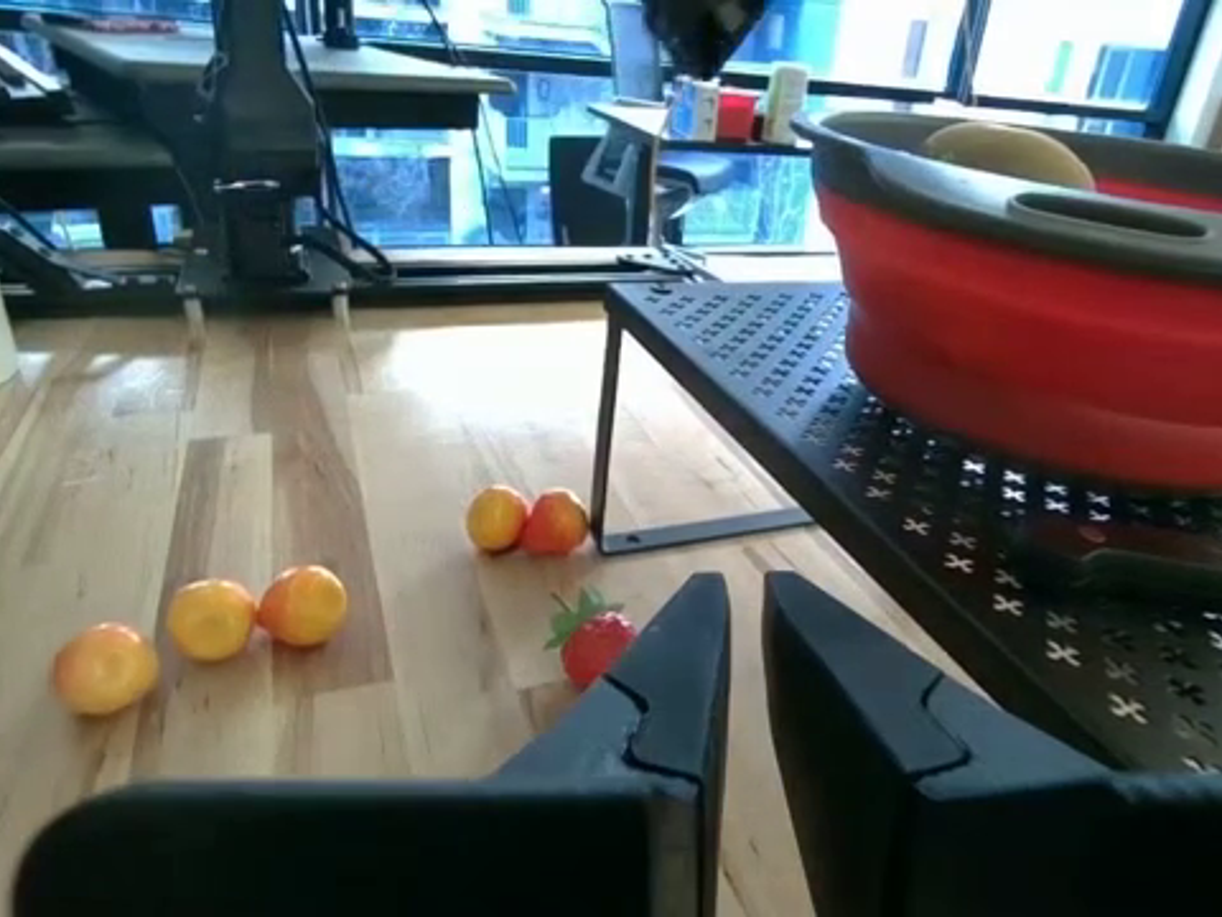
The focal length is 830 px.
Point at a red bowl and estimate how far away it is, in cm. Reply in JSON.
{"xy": [1146, 373], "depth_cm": 18.5}
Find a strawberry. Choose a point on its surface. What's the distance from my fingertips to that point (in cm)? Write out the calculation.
Where the fingertips would meet: pixel (759, 600), depth ≈ 10.9 cm
Strawberry: pixel (591, 638), depth ≈ 31.9 cm
Forward = object depth − fingertip depth = 31.9 − 10.9 = 21.0 cm
Right of the fingertips ≈ -4.4 cm
Down from the fingertips ≈ 5.1 cm
Straight-line distance = √(forward² + right² + down²) = √(21.0² + (-4.4)² + 5.1²) = 22.1 cm
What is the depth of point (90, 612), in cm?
34.0
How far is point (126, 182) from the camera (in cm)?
87.5
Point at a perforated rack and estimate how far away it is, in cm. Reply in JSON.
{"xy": [1179, 686], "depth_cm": 15.5}
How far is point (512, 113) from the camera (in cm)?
348.2
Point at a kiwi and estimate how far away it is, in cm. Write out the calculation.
Position in the image: (994, 149)
Edge pixels: (932, 135), (1085, 165)
Apparent span = √((1085 − 932)² + (165 − 135)²) = 156 px
True span ≈ 4.9 cm
Distance from the camera = focal length × true span ÷ apparent span = 830 × 4.9 ÷ 156 = 26.1 cm
